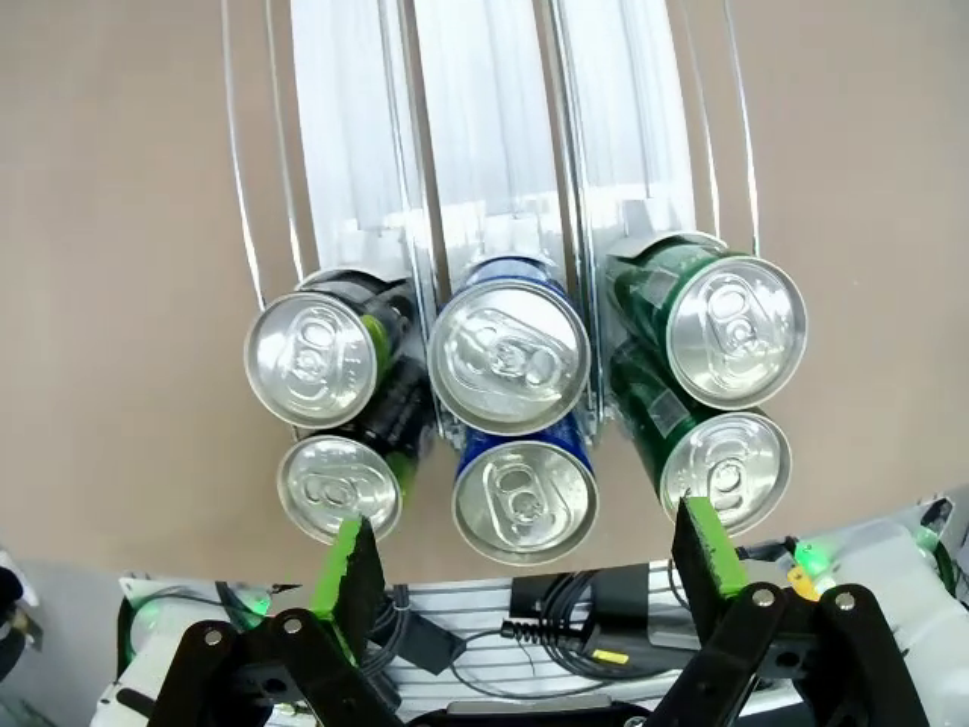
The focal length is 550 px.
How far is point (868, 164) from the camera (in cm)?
27.0
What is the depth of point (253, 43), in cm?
26.9
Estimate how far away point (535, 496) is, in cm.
18.5
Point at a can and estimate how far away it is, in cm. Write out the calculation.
Location: (509, 355)
Opposite edges: (465, 286), (550, 424)
Apparent size = √((550 − 465)² + (424 − 286)²) = 162 px
Actual size ≈ 5.1 cm
Distance = focal length × actual size ÷ apparent size = 550 × 5.1 ÷ 162 = 17.3 cm
